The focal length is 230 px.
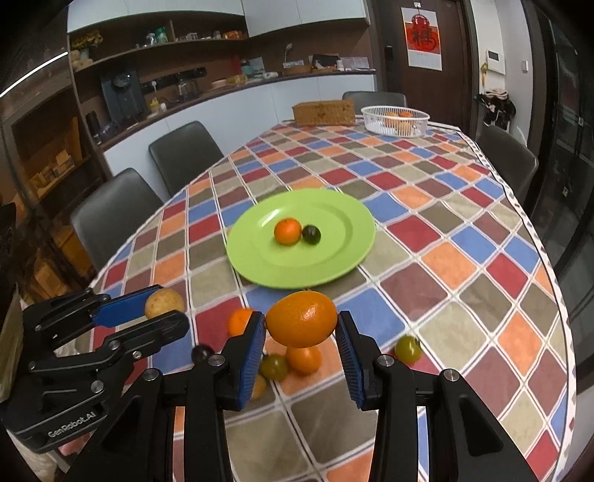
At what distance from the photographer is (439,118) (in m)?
1.645

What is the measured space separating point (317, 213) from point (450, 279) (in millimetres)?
231

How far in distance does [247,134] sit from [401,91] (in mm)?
1517

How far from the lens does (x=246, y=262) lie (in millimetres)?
304

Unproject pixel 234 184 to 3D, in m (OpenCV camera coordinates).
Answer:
(-0.165, -0.177, 0.533)

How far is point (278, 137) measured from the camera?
787mm

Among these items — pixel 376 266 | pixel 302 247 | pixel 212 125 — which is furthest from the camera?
pixel 212 125

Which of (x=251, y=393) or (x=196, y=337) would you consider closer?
(x=251, y=393)

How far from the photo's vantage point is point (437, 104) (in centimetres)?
154.9

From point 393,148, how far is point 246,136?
1278 mm

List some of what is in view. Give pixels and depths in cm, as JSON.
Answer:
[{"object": "orange oval fruit", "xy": [301, 323], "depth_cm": 10.7}, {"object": "lime-green plate", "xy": [334, 260], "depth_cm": 28.7}]

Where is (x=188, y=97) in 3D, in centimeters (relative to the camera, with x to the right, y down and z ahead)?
(-81.4, -115.1, 122.0)

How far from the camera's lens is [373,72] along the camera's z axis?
135.8cm

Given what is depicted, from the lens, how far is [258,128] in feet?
5.264

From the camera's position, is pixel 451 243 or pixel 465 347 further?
pixel 451 243

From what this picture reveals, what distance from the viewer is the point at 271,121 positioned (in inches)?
69.32

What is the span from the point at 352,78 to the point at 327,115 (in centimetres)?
107.0

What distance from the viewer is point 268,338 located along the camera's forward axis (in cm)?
23.6
